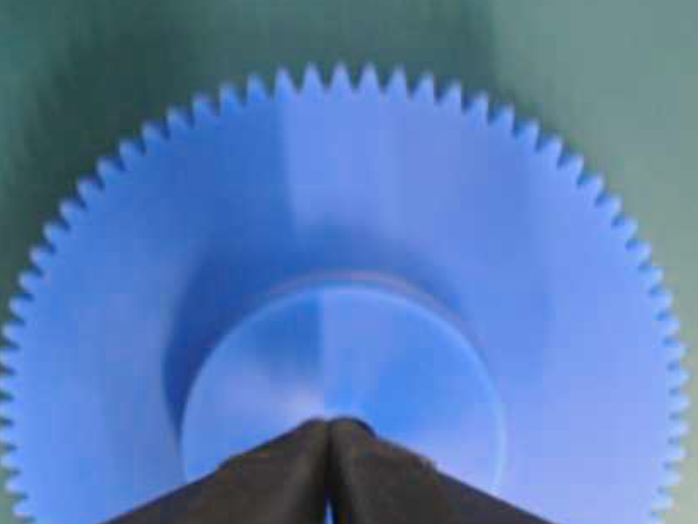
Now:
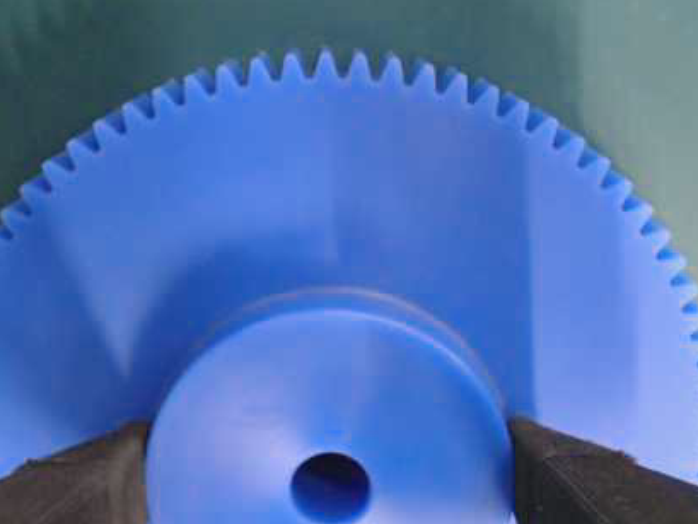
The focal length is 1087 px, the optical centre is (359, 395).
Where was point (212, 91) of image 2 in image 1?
[243, 102]
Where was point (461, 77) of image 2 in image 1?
[456, 89]
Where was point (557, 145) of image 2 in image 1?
[538, 148]
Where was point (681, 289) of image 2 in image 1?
[647, 274]
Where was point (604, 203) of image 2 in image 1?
[578, 192]
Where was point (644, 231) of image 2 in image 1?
[614, 224]
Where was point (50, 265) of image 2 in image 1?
[102, 242]
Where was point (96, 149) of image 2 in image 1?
[144, 144]
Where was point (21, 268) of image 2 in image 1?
[77, 245]
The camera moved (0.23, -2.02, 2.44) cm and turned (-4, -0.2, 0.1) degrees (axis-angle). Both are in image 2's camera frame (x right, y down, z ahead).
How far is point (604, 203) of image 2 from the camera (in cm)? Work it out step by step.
Same point in image 1: (578, 192)
Lens distortion: small
Without the rotation = (578, 192) rotated by (4, 0.2, -0.1) degrees = (585, 112)
Shift in y = 112 - 203 = -91 px
Pixels from centre = 112 - 395 = -283 px
Depth = (focal length * move down - pixels from centre * move ahead) / shift = (1087 * (-2.02) - (-283) * 2.44) / (-91) = (-2195.74 - (-690.52)) / (-91) = -1505.22 / (-91) = 16.5 cm
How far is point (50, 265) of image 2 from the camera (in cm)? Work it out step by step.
Same point in image 1: (102, 242)
Lens distortion: small
Without the rotation = (102, 242) rotated by (4, 0.2, -0.1) degrees = (103, 164)
Shift in y = 164 - 265 = -101 px
Pixels from centre = 164 - 395 = -231 px
Depth = (focal length * move down - pixels from centre * move ahead) / shift = (1087 * (-2.02) - (-231) * 2.44) / (-101) = (-2195.74 - (-563.64)) / (-101) = -1632.1 / (-101) = 16.2 cm
